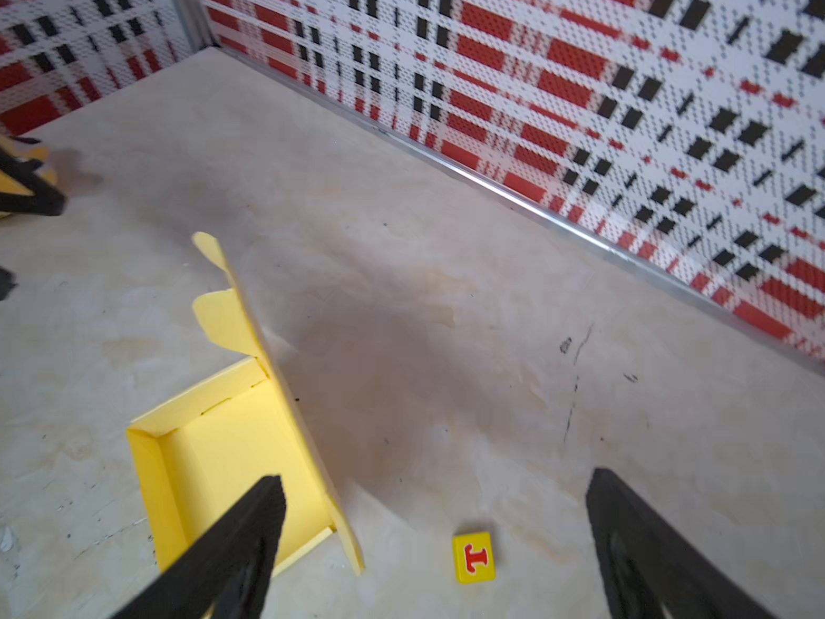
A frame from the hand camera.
### If the camera swivels sideways, in which direction, left or right, does the box at <226, 456> get centred before it is lost?
left

### Would you be wrong to say the box at <226, 456> is in neither the centre nor the right of the picture?
no

